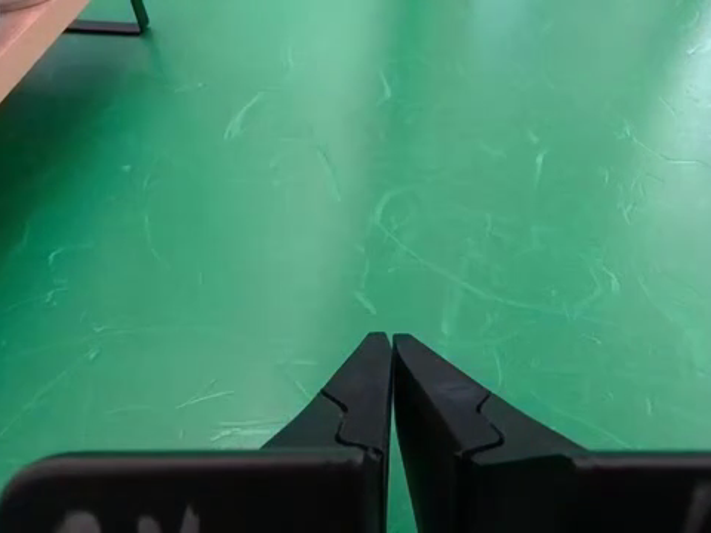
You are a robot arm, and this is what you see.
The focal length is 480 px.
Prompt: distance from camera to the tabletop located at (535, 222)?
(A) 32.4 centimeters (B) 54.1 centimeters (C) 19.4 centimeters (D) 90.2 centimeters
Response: (C) 19.4 centimeters

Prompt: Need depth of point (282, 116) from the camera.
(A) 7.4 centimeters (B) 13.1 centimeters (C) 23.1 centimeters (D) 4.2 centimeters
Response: (C) 23.1 centimeters

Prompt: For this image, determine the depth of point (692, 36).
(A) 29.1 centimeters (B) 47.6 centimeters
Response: (A) 29.1 centimeters

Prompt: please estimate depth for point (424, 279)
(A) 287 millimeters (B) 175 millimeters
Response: (B) 175 millimeters

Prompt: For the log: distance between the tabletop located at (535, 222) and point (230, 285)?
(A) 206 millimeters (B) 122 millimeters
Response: (B) 122 millimeters

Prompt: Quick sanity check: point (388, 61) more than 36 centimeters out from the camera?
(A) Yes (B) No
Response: (B) No

